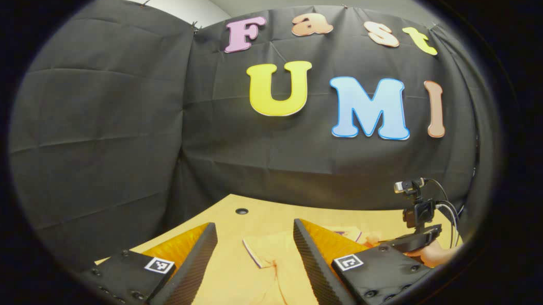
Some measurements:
Question: Tell me how far into the scene the spot at (224, 27) sits, measured from the camera. Answer in m.
Answer: ~0.836 meters

Question: How far away does the spot at (363, 50) sit from the point where this was shot (m)?
Answer: ~0.593 meters

Question: Work out how far the spot at (306, 167) is from the camera's viewpoint. Answer in m.
Answer: ~0.710 meters

Question: depth of the spot at (272, 135)
Answer in m.
Answer: ~0.760 meters

Question: Would the spot at (148, 156) be more than 0.43 meters from the camera in this shot? Reply YES or NO.
Answer: YES

Question: distance camera the spot at (345, 165)
Answer in m.
Answer: ~0.658 meters

